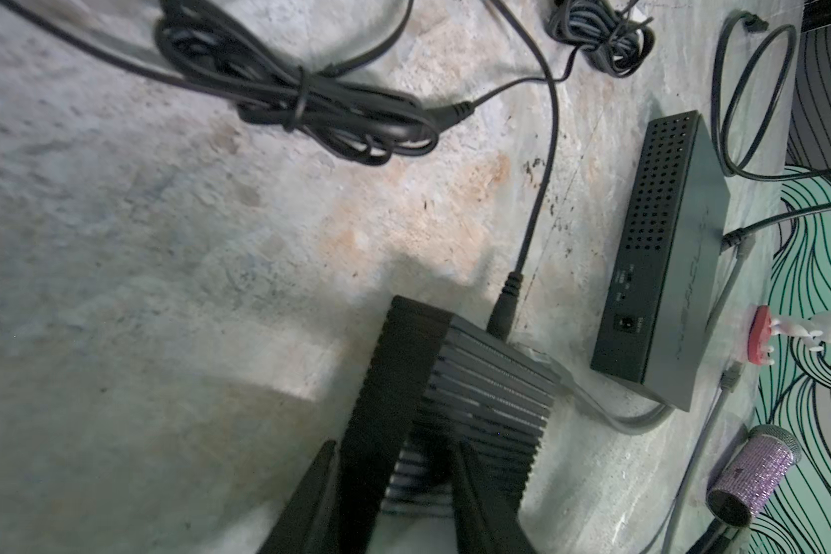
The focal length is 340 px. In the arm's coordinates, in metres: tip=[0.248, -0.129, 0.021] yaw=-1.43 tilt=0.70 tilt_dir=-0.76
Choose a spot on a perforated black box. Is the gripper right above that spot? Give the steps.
Perforated black box: at (648, 350)
Where the gripper would land: (388, 458)
Gap right in the picture ≈ 0.164 m
Gap up in the picture ≈ 0.002 m
Picture right, in the arm's axes = (cos(yaw), sin(yaw)) = (cos(-1.43), sin(-1.43)) = (0.140, -0.990)
Picture up, in the arm's axes = (-sin(yaw), cos(yaw)) = (0.990, 0.140)
Move = gap right * picture right + gap up * picture up = 0.164 * (0.140, -0.990) + 0.002 * (0.990, 0.140) = (0.025, -0.162) m
Target = tip + move = (0.248, -0.129) + (0.025, -0.162) = (0.273, -0.291) m
Distance to move = sqrt(0.025^2 + (-0.162)^2) = 0.164 m
Lined up (within 0.02 m)? 0.164 >= 0.02, so no
